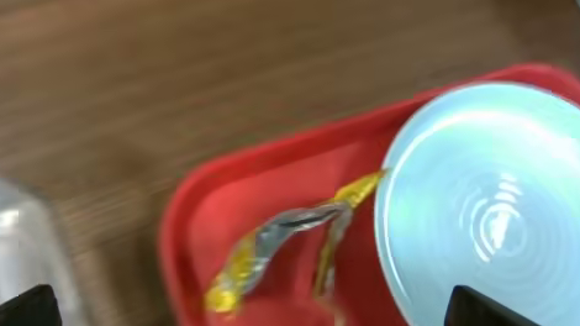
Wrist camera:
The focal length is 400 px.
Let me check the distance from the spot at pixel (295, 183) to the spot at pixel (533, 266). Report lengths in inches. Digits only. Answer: 6.2
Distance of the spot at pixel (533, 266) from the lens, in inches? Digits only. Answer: 10.3
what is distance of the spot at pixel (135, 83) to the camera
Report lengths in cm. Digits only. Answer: 25.4
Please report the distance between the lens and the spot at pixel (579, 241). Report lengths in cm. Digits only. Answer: 27.0
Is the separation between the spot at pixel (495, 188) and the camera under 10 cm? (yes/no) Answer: no
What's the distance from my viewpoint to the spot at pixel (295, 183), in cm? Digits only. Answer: 25.5
